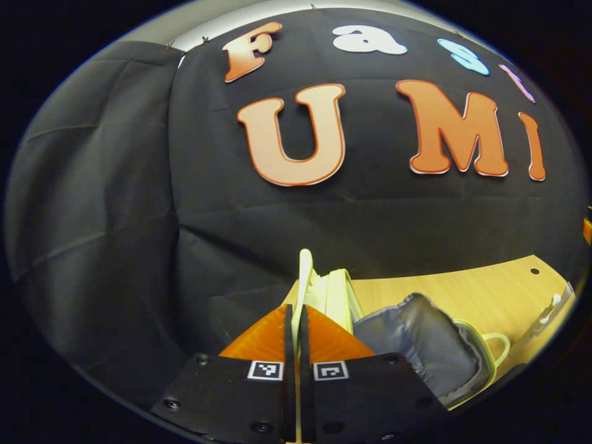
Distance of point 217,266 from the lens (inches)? 26.4 inches
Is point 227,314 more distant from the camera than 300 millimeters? yep
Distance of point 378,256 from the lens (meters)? 0.583 meters
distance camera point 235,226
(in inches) 25.7 inches
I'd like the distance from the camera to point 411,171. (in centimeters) 45.4 centimeters
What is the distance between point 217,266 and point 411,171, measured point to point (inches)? 28.4 inches
